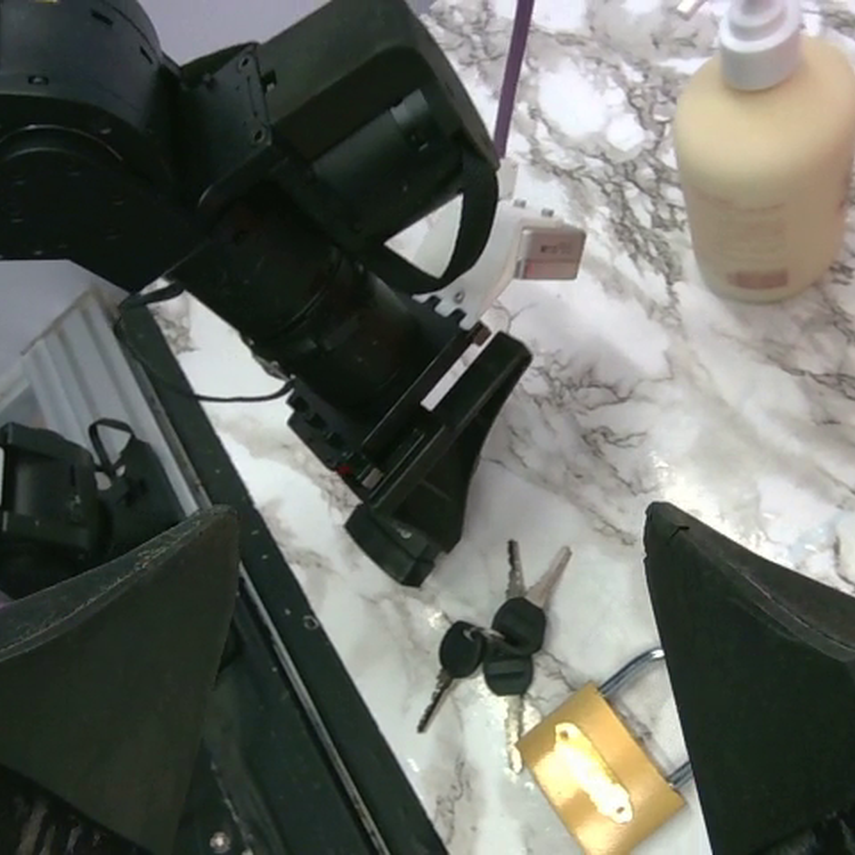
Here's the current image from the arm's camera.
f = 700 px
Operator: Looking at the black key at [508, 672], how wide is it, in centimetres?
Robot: Approx. 2.6cm.
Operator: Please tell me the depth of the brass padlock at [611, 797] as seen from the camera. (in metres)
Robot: Approx. 0.314m.
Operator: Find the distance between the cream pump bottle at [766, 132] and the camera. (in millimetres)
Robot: Approx. 283mm.
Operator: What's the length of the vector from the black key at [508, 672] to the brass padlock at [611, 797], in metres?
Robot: Approx. 0.076m.
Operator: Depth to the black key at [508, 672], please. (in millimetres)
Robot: Approx. 360mm.
